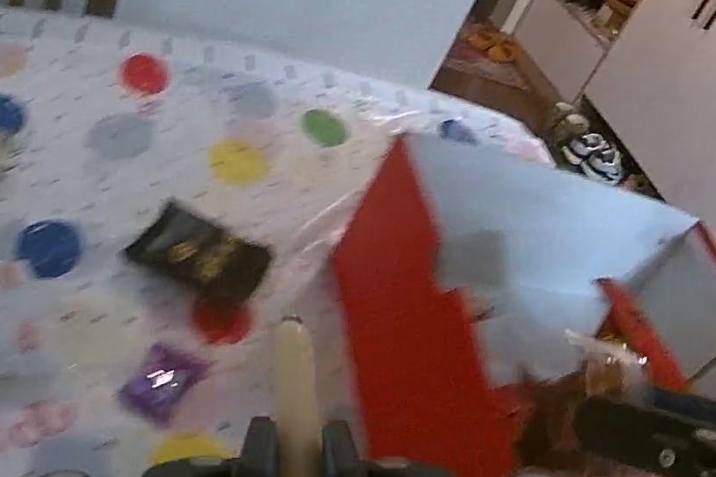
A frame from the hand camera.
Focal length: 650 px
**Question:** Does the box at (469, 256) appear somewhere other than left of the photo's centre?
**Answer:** Yes

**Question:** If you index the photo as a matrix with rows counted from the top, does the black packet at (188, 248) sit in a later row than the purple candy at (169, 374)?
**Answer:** No

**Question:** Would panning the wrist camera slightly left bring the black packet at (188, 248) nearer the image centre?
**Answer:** Yes

